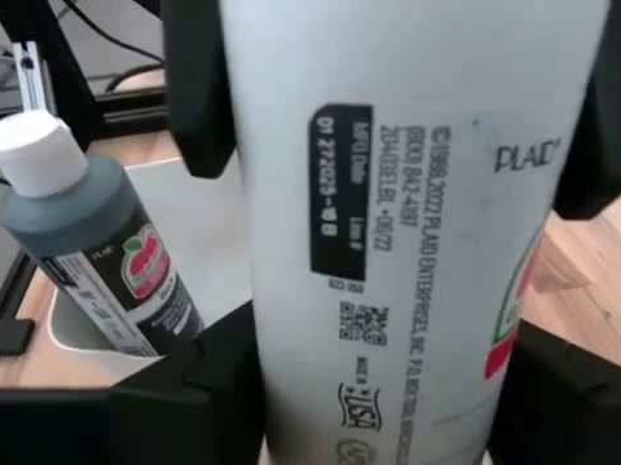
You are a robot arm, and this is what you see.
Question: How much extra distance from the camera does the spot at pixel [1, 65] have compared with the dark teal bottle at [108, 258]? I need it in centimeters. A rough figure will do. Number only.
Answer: 263

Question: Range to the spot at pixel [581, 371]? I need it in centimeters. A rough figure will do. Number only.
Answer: 6

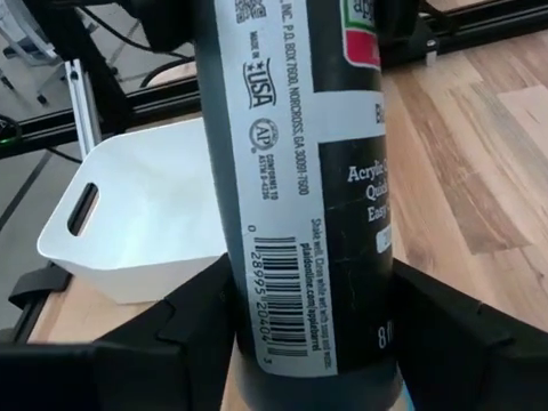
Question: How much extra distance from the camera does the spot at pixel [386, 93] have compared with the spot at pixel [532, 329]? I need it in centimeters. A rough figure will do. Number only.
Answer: 36

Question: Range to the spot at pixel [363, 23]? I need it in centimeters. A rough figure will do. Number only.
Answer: 7

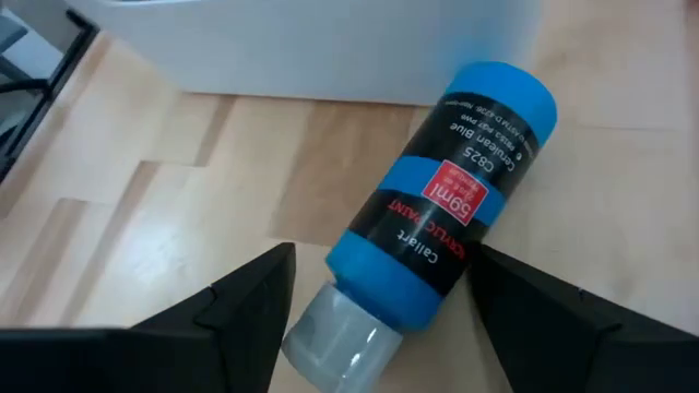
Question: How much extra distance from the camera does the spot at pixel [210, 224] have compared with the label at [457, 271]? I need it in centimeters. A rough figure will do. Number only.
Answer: 5

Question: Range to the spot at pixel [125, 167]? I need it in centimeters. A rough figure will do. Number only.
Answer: 17

